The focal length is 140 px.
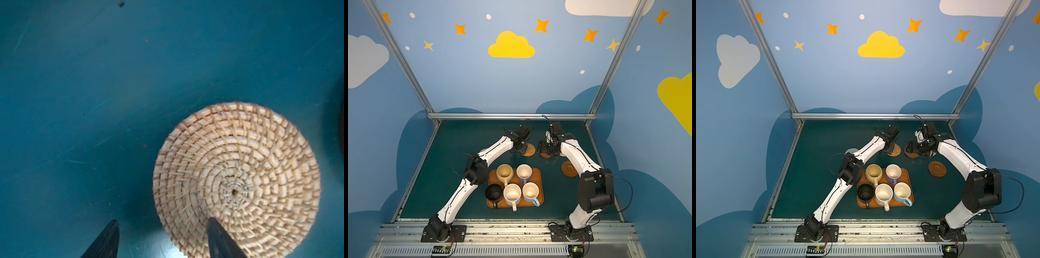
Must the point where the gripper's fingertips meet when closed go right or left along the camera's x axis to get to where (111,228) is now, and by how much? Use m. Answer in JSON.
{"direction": "left", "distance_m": 0.028}

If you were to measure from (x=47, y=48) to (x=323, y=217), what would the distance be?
218 millimetres

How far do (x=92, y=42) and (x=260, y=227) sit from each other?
16.4 cm

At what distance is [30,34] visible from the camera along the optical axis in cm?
10.4

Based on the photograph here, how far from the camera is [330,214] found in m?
0.098

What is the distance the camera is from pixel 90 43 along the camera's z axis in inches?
4.07

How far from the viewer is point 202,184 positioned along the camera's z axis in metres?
0.094

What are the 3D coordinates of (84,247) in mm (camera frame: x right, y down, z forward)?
(-66, 83, 97)

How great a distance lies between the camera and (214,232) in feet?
0.251

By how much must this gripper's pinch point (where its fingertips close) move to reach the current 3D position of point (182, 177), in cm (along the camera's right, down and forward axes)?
(1.4, -2.9, 0.3)

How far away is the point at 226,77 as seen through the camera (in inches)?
4.01

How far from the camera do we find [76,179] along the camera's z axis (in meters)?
0.099

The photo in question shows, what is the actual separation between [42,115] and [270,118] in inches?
6.22

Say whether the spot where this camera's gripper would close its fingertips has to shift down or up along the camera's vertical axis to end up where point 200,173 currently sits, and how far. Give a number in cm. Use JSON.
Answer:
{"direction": "up", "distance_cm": 3.1}

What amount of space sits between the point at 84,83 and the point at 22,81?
0.158ft

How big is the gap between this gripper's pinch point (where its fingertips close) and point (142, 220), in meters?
0.016

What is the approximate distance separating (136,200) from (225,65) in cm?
10.5

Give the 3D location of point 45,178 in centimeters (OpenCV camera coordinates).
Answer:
(-9.6, 3.5, 9.9)

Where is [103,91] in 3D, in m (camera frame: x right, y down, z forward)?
(-0.049, -0.024, 0.102)

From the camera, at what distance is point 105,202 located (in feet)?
0.323

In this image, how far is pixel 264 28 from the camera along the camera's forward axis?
10.3cm

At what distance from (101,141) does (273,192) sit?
12.0 centimetres
